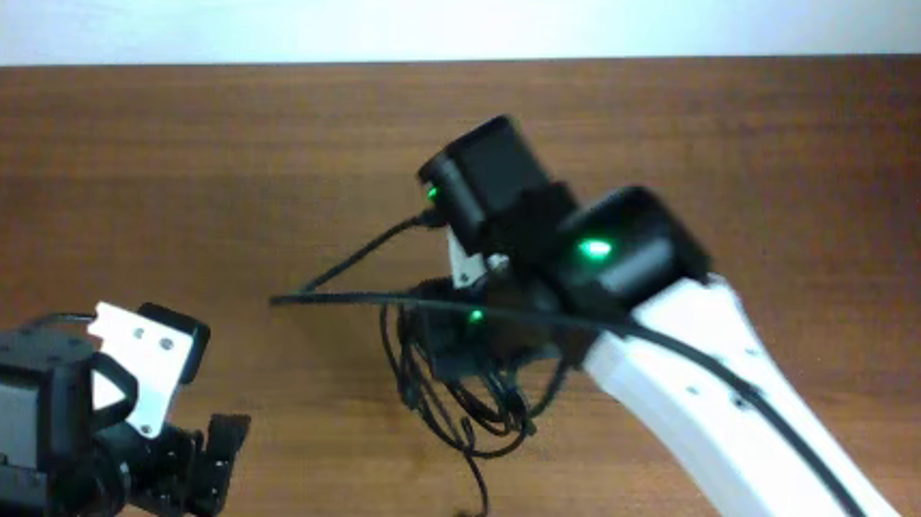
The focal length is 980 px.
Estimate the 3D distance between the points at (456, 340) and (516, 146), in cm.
15.1
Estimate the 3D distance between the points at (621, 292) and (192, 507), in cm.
31.8
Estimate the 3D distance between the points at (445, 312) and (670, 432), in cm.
20.3
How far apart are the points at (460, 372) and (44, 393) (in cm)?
26.8
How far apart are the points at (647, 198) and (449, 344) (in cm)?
19.0
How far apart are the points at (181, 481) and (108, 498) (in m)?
0.056
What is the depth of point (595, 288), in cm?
45.6
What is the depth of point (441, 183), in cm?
54.7
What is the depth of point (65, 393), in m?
0.502
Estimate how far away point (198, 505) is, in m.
0.634
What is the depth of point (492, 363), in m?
0.639
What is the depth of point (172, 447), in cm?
60.3
